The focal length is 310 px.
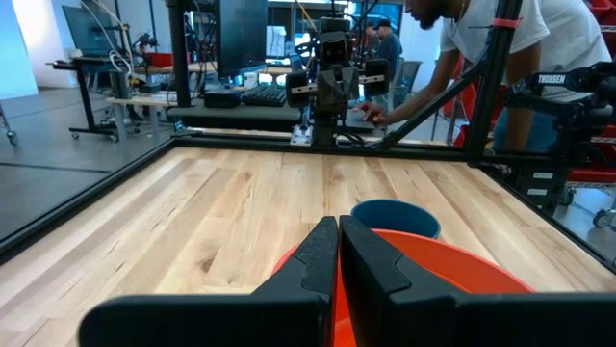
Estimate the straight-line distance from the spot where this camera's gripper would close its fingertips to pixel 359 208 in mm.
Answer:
197

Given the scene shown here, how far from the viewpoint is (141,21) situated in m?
4.277

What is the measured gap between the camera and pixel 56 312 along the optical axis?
0.958ft

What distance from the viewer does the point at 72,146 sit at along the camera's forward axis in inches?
137.60

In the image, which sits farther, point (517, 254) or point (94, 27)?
point (94, 27)

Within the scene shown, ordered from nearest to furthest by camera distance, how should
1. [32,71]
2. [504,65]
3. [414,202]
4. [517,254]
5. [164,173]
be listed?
[517,254] < [414,202] < [164,173] < [504,65] < [32,71]

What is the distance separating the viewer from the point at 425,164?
0.726m

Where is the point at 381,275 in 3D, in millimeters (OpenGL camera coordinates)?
(15, -20, -65)

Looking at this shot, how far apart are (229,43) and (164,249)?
2.798 feet

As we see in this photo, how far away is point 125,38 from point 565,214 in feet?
15.826

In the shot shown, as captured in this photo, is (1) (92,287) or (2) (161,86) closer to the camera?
(1) (92,287)

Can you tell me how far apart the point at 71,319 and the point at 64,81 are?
6912 mm

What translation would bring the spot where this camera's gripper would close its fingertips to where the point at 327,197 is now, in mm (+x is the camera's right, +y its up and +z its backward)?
(19, -17, -436)

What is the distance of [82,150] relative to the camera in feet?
11.192

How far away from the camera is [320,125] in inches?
29.41

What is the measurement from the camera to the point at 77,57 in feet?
11.322

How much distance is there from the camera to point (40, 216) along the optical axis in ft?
1.376

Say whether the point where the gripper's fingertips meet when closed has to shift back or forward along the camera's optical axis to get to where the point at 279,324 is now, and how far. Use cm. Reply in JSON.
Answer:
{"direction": "back", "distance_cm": 7.5}

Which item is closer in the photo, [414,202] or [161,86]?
[414,202]

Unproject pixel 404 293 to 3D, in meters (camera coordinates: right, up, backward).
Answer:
(0.017, -0.021, -0.057)

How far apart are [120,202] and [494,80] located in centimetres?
78.1

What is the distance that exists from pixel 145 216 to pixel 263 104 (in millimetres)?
839

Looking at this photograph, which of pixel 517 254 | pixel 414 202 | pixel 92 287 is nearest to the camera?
pixel 92 287

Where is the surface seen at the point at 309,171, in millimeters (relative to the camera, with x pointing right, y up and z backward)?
(-3, 12, -652)

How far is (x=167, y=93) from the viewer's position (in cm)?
299.1

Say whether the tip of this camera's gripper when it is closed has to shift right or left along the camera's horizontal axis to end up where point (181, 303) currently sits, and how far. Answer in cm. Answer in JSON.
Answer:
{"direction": "left", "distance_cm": 2.4}
